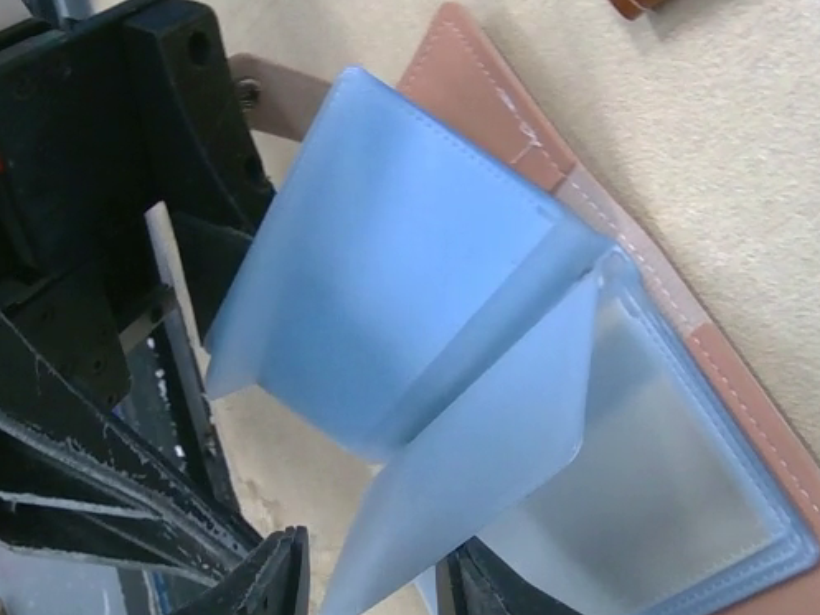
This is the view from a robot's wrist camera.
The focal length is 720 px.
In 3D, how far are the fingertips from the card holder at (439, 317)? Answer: About 2.2 inches straight-line.
